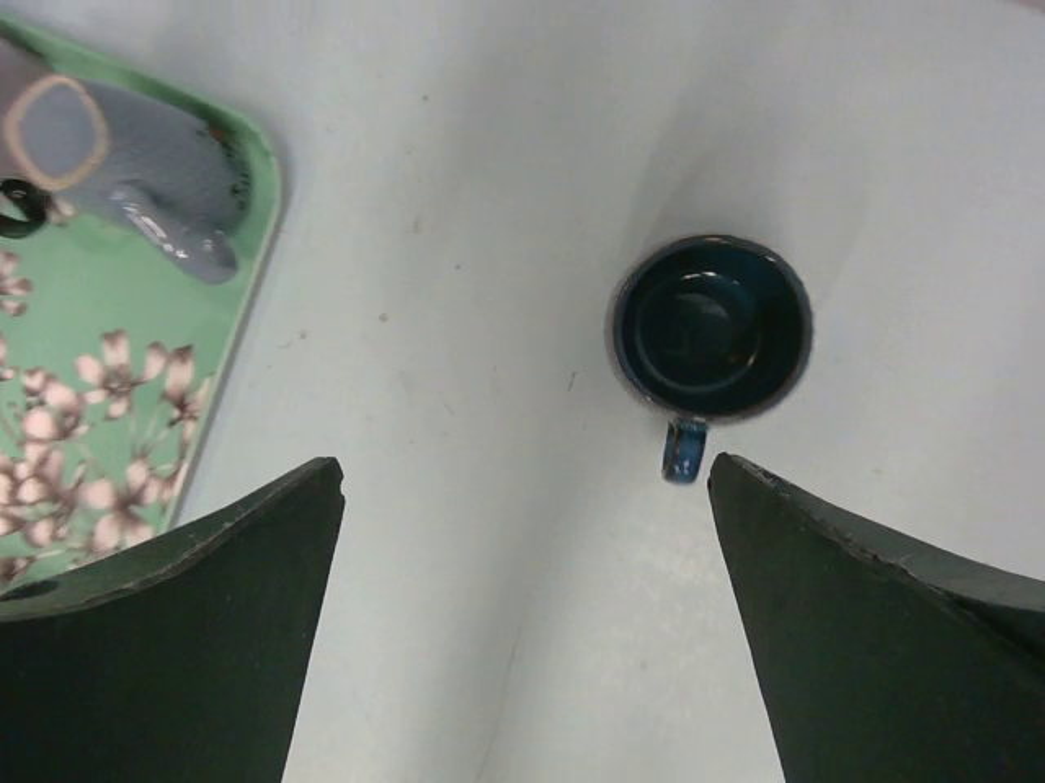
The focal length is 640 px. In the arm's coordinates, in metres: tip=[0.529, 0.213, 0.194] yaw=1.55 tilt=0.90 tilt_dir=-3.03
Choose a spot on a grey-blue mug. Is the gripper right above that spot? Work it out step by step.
Grey-blue mug: pixel (712, 314)
Where the gripper would land: (585, 426)
Gap right in the picture ~ 0.062 m
Gap up in the picture ~ 0.054 m
Picture right, in the arm's axes = (cos(yaw), sin(yaw)) = (cos(1.55), sin(1.55)) = (0.021, 1.000)
Picture up, in the arm's axes = (-sin(yaw), cos(yaw)) = (-1.000, 0.021)
Move = gap right * picture right + gap up * picture up = 0.062 * (0.021, 1.000) + 0.054 * (-1.000, 0.021) = (-0.053, 0.063) m
Goal = tip + move = (0.529, 0.213) + (-0.053, 0.063) = (0.476, 0.276) m
Length of the move = sqrt((-0.053)**2 + 0.063**2) = 0.082 m
Lined up (within 0.02 m)? 0.082 >= 0.02, so no
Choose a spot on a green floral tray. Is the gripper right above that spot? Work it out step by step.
Green floral tray: pixel (118, 343)
Where the gripper would land: (585, 426)
Gap right in the picture ~ -0.263 m
Gap up in the picture ~ 0.047 m
Picture right, in the arm's axes = (cos(yaw), sin(yaw)) = (cos(1.55), sin(1.55)) = (0.021, 1.000)
Picture up, in the arm's axes = (-sin(yaw), cos(yaw)) = (-1.000, 0.021)
Move = gap right * picture right + gap up * picture up = -0.263 * (0.021, 1.000) + 0.047 * (-1.000, 0.021) = (-0.053, -0.262) m
Goal = tip + move = (0.529, 0.213) + (-0.053, -0.262) = (0.476, -0.049) m
Length of the move = sqrt((-0.053)**2 + (-0.262)**2) = 0.267 m
Lined up (within 0.02 m)? 0.267 >= 0.02, so no
